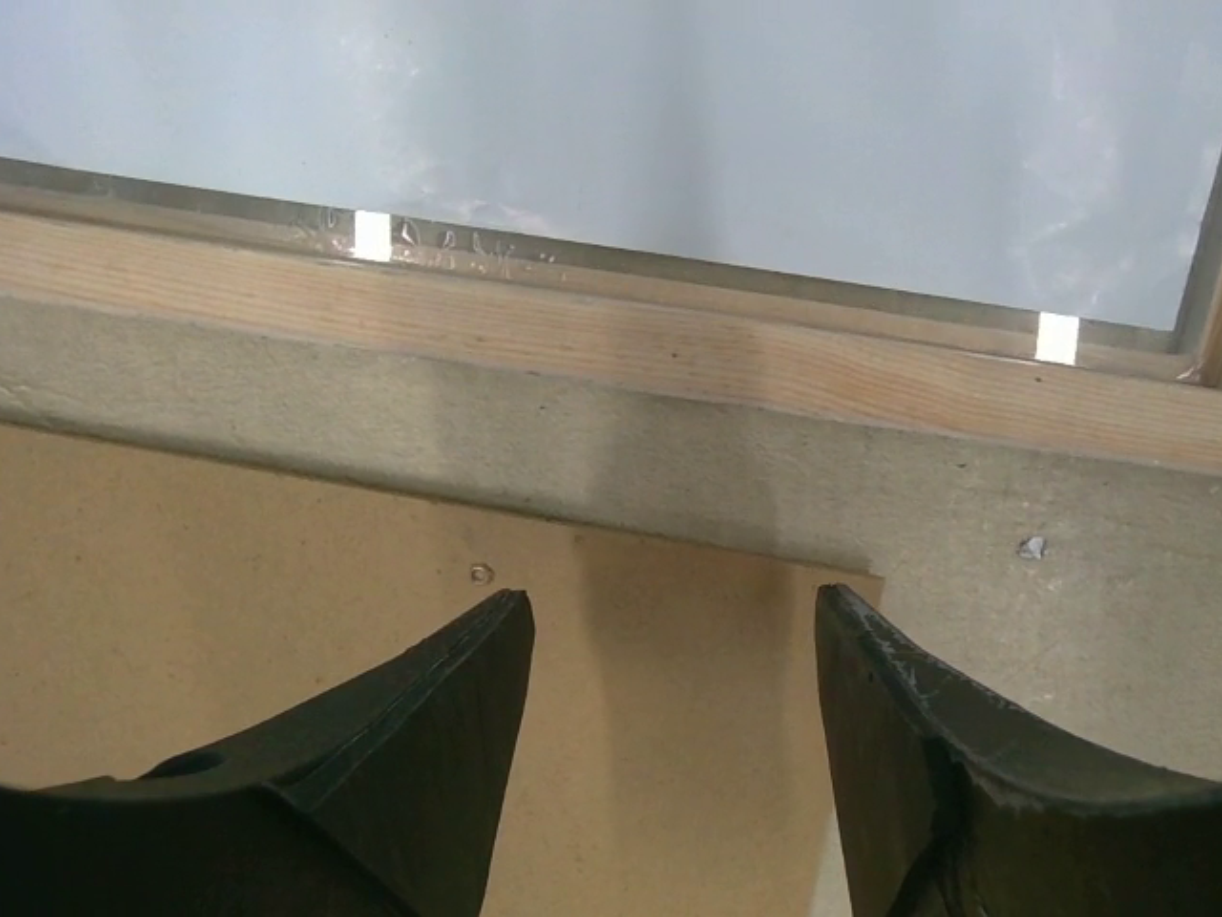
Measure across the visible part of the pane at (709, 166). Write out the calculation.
Actual size ≈ 22.3 cm
Edges: (56, 166), (1217, 166)
Size in pixels = 1217 − 56 = 1161 px
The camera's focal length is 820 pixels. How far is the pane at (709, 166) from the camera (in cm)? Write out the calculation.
Distance from the camera = focal length × actual size ÷ size in pixels = 820 × 22.3 ÷ 1161 = 15.8 cm
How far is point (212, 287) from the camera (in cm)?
14.4
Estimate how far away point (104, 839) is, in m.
0.044
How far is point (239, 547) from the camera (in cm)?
17.4
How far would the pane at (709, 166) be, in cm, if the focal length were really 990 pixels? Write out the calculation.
Distance from the camera = focal length × actual size ÷ size in pixels = 990 × 22.3 ÷ 1161 = 19.0 cm
